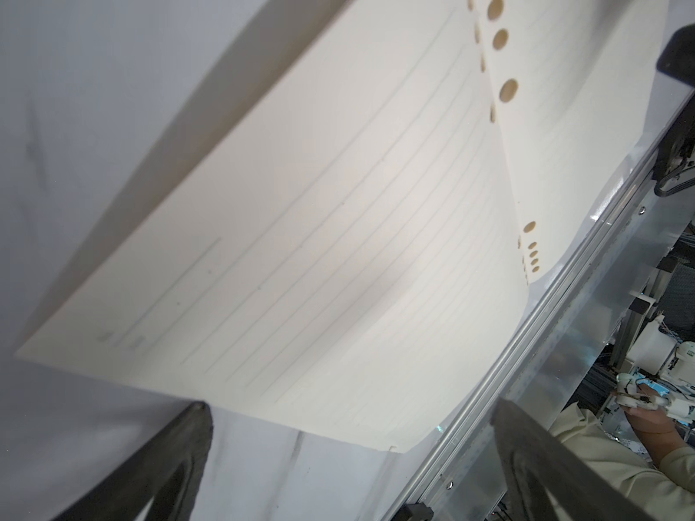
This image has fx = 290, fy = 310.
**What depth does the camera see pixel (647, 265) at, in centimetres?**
Pixel (647, 265) sits about 54.0 cm away.

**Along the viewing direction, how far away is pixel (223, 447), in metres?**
Approximately 0.107 m.

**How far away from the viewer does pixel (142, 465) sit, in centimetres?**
It's about 6.9 cm away.

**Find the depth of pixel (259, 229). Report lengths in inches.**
Roughly 3.2 in from the viewpoint.

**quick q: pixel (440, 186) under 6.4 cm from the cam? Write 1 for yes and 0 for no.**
0

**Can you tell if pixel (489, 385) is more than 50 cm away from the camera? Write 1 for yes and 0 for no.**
0

